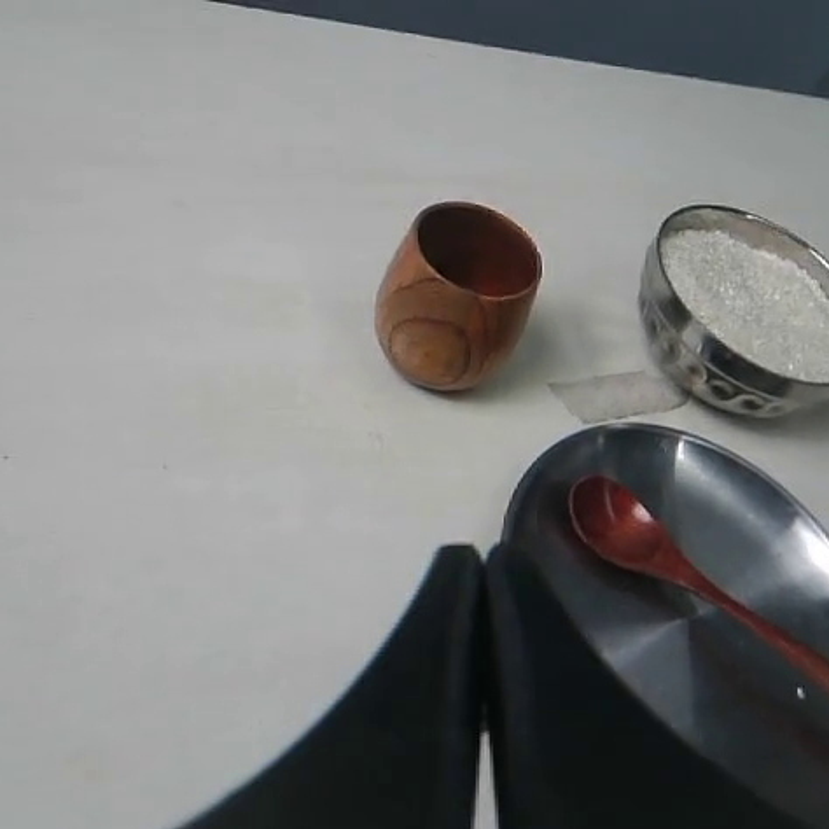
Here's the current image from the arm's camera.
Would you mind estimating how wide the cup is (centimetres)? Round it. Approximately 7 centimetres.
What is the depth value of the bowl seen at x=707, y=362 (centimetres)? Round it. 46 centimetres, roughly.
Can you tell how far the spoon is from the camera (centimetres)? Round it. 42 centimetres from the camera.
